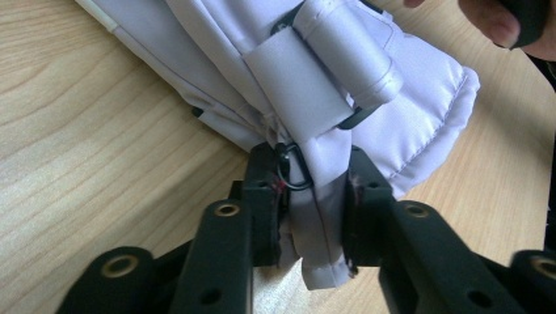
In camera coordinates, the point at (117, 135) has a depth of 101 millimetres.
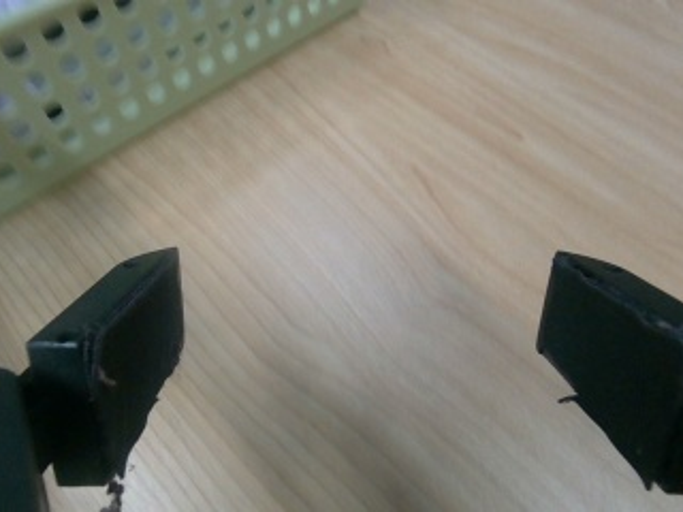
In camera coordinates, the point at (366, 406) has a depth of 174 millimetres.
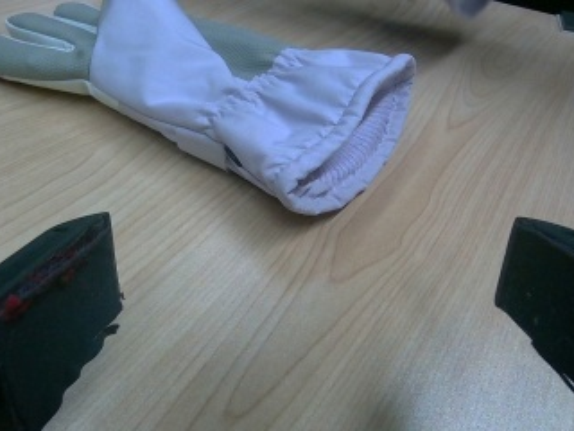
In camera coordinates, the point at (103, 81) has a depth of 187 millimetres.
